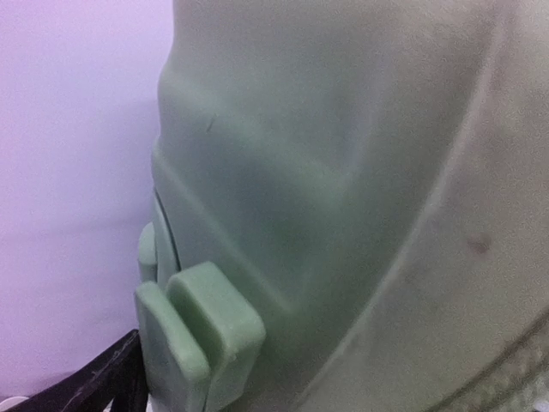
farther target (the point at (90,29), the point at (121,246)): the point at (121,246)
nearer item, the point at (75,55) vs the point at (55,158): the point at (75,55)
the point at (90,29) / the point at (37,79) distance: 2 inches
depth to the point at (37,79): 6 inches
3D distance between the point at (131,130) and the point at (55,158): 3 inches
